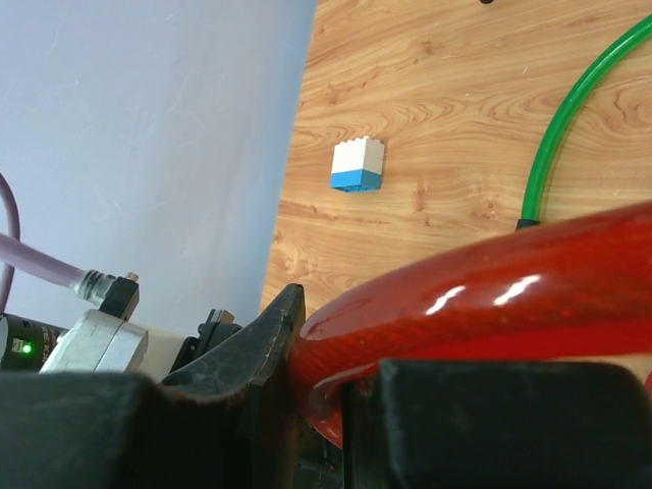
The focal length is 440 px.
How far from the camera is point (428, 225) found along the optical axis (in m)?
0.469

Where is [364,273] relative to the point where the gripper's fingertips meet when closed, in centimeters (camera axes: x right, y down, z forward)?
(4.9, 1.9, 39.1)

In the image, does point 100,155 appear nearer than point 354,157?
No

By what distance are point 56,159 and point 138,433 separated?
0.698m

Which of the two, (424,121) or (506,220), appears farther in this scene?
(424,121)

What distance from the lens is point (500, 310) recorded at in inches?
2.46

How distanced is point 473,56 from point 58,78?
544 millimetres

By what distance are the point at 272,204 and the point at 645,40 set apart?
601 mm

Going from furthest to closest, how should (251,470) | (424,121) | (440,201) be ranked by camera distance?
(424,121) > (440,201) > (251,470)

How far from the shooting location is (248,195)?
78.1 centimetres

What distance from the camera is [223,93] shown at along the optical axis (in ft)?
2.400

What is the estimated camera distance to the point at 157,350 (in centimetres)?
20.1

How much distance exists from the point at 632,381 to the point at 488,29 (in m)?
0.489

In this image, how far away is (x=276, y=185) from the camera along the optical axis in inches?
31.80

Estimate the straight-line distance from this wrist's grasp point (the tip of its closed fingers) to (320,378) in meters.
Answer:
0.064

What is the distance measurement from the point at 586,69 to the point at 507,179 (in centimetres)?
10.8

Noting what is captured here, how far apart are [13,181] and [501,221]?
0.616m

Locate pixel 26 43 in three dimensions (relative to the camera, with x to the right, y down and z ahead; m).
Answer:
(-0.393, -0.265, 0.580)

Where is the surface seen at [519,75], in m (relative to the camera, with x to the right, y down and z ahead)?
(0.182, -0.159, 0.403)

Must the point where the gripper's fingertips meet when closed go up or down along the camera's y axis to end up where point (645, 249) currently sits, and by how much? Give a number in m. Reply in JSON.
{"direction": "up", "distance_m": 0.017}

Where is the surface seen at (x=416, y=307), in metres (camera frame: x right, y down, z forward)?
(0.014, 0.010, 0.069)

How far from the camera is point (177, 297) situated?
738 millimetres

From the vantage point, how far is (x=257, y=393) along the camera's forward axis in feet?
0.208

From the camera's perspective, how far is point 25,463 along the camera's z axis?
3.0 centimetres

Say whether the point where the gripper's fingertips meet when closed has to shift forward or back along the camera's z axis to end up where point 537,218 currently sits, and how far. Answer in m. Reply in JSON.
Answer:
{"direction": "forward", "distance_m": 0.211}

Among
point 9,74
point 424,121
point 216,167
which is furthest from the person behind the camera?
point 216,167
